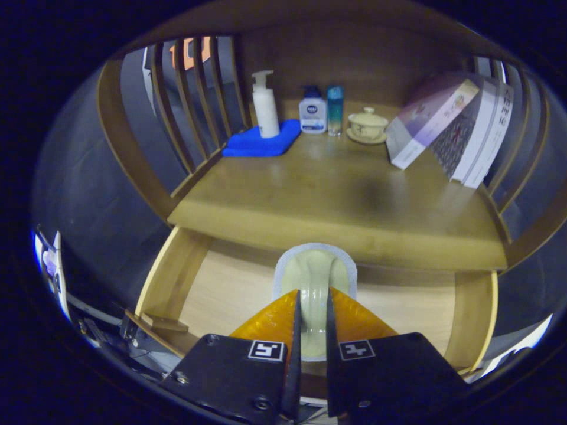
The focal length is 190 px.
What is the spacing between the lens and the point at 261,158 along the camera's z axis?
351 mm

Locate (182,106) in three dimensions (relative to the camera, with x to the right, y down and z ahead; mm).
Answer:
(-196, -217, 254)

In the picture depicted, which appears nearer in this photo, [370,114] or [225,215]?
[225,215]

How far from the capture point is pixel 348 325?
3.08 inches

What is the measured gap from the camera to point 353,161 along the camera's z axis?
12.00 inches

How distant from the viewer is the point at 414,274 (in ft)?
0.816

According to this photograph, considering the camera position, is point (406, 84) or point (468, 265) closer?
point (468, 265)

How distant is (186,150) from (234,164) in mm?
102

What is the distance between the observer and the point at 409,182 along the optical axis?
0.803ft

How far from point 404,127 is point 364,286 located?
325 mm

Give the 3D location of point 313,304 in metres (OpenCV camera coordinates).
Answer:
(0.019, 0.075, 0.120)

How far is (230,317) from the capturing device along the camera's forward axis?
0.260 m

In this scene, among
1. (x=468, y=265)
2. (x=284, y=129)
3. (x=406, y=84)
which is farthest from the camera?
(x=284, y=129)

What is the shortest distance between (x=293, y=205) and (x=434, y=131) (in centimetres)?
24.9

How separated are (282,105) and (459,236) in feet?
1.552

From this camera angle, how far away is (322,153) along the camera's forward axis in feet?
1.098

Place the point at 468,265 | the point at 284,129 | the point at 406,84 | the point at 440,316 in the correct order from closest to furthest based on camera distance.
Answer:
1. the point at 468,265
2. the point at 440,316
3. the point at 406,84
4. the point at 284,129

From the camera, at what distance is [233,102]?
37.9cm

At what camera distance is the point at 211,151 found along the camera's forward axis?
362mm

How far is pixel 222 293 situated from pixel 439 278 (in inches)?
15.15

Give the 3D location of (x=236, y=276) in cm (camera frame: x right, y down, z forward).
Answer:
(-8.7, 12.7, 31.1)

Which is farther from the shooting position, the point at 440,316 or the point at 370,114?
the point at 370,114

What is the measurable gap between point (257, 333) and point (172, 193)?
299 mm
